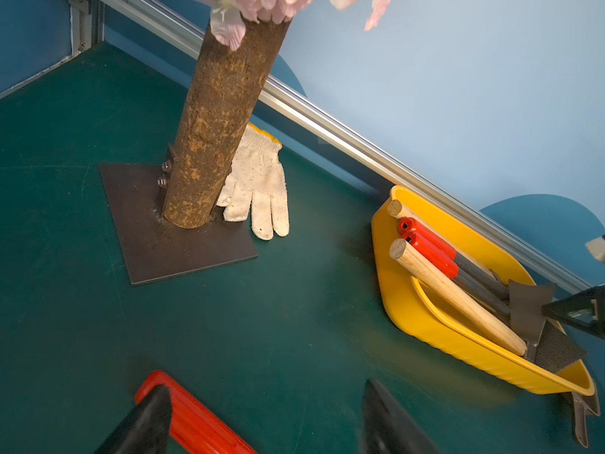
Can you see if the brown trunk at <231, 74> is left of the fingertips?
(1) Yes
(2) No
1
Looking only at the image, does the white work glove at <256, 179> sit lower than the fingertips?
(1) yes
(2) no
2
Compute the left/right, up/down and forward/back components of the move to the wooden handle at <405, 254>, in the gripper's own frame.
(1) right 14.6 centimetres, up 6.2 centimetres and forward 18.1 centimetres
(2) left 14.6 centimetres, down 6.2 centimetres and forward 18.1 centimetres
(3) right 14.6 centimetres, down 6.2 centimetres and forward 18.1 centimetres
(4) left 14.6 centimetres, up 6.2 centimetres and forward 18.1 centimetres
3
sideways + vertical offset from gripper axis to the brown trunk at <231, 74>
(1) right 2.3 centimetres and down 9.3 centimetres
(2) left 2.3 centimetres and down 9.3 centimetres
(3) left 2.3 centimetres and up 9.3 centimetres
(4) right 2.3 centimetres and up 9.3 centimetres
3
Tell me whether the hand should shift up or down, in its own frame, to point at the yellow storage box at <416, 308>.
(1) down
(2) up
1
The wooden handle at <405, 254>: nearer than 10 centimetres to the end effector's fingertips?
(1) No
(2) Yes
1
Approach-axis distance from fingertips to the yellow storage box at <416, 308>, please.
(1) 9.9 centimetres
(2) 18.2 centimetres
2
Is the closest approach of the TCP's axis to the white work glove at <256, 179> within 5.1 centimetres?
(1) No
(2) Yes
2
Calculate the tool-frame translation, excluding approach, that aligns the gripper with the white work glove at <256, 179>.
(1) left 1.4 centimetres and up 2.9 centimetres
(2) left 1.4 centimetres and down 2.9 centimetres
2
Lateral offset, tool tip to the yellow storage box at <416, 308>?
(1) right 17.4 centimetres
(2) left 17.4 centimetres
1
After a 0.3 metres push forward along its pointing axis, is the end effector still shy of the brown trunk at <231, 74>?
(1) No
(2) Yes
1
